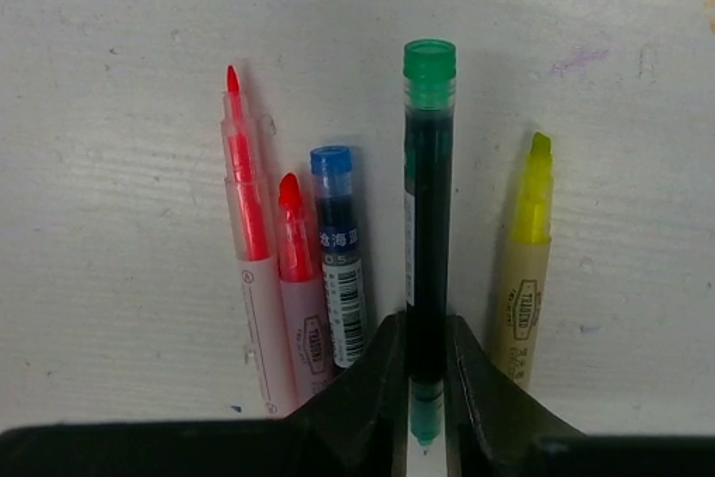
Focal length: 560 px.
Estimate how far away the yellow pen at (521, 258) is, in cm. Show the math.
Physical span ≈ 1.2 cm
Edge pixels: (499, 255), (548, 262)
Apparent span = √((548 − 499)² + (262 − 255)²) = 49 px
Depth = focal length × physical span ÷ apparent span = 560 × 1.2 ÷ 49 = 13.7 cm
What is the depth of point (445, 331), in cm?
13.5
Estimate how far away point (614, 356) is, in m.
0.155
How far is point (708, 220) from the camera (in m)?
0.140
